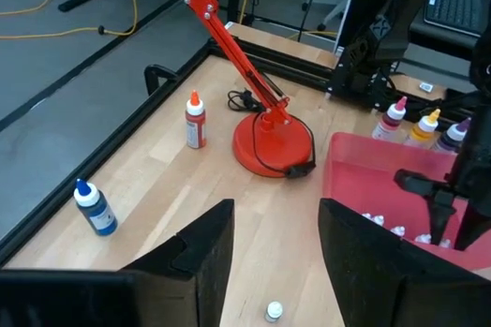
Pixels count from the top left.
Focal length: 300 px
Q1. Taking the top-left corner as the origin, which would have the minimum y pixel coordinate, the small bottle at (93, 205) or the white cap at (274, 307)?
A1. the small bottle

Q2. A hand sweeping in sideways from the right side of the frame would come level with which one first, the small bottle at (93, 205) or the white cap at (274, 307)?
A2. the white cap

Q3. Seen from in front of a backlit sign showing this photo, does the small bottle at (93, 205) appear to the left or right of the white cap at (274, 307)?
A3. left

